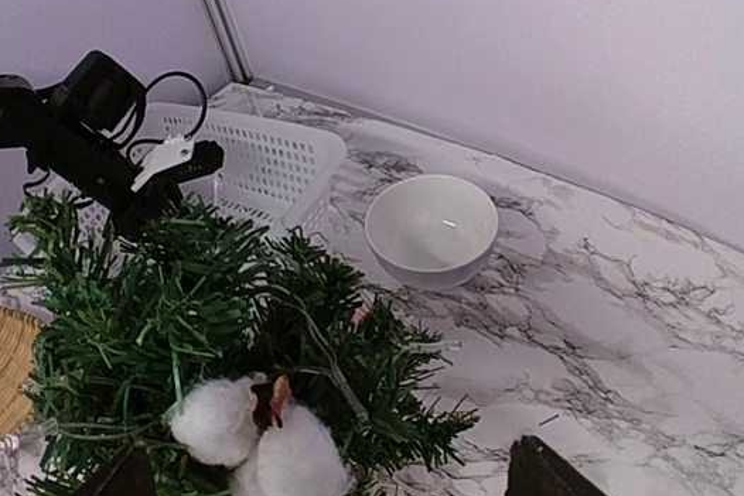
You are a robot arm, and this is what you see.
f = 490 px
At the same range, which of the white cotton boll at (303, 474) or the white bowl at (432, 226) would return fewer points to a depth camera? The white cotton boll.
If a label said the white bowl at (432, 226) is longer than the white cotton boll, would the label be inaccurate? No.
